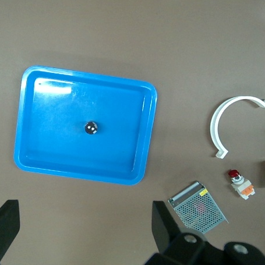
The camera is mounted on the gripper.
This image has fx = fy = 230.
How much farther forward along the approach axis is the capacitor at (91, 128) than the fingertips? ~38.0 cm.
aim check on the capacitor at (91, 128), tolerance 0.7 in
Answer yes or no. No.
